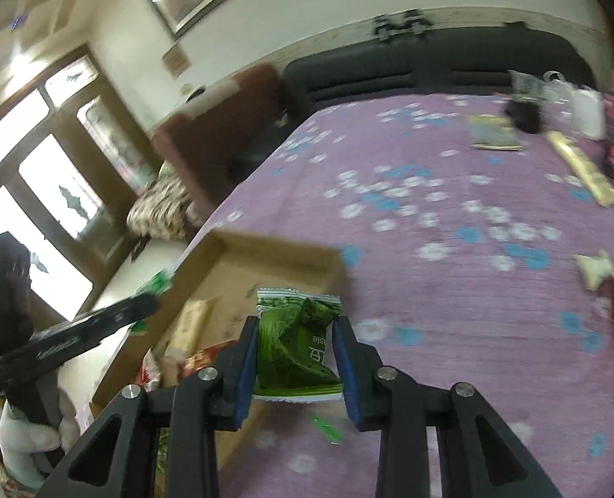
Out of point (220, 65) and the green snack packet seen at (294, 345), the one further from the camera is point (220, 65).
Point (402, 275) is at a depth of 0.22 m.
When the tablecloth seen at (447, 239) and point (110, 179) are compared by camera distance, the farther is point (110, 179).
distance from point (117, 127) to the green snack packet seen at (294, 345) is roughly 3.43 m
